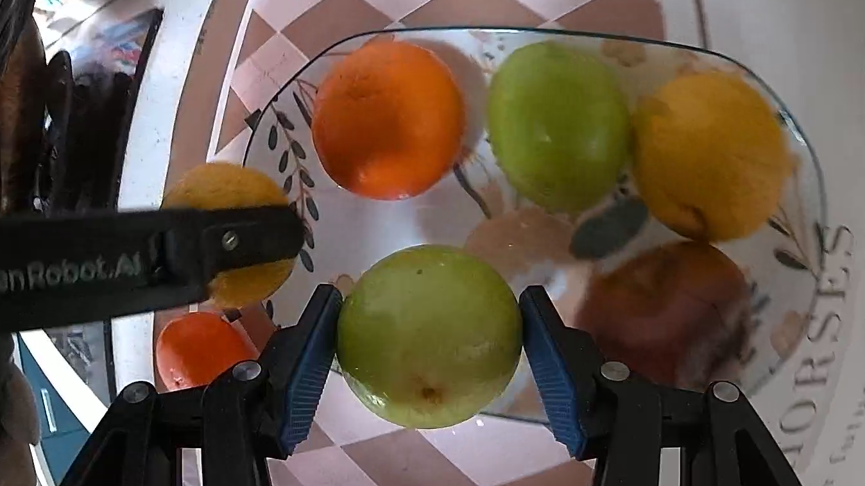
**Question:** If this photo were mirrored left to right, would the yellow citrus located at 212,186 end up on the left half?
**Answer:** No.

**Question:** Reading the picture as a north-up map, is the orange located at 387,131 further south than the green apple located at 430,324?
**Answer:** No.

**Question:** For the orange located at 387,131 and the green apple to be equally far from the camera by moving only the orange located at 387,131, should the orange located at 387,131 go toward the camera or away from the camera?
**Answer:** Toward the camera.

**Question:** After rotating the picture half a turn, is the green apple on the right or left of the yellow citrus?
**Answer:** Left.

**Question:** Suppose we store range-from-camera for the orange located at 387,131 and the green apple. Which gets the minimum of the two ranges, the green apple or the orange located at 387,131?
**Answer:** The green apple.

